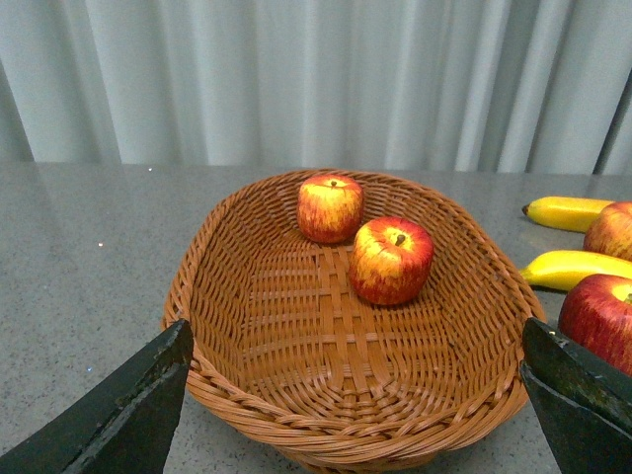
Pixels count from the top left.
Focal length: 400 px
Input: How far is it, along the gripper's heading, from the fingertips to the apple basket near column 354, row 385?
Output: That'd be 0.098 m.
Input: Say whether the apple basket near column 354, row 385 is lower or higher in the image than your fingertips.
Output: In the image, the apple basket near column 354, row 385 appears lower than the fingertips.
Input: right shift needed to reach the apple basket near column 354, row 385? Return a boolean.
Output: true
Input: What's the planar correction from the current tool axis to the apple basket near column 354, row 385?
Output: Go 0.016 m right and 0.140 m down.
